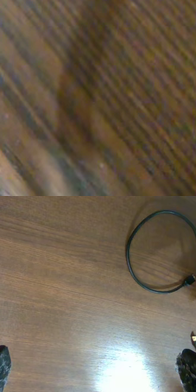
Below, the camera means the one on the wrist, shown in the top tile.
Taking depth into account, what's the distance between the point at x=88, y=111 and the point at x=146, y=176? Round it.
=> Close to 1 inch.
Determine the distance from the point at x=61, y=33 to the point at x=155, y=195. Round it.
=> My estimate is 2 inches.
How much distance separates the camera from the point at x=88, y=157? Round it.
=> Estimated at 4 inches.
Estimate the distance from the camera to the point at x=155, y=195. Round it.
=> Close to 4 inches.
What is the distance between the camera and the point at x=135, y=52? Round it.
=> The depth is 4 inches.
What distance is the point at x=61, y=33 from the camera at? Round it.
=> Maybe 4 inches.
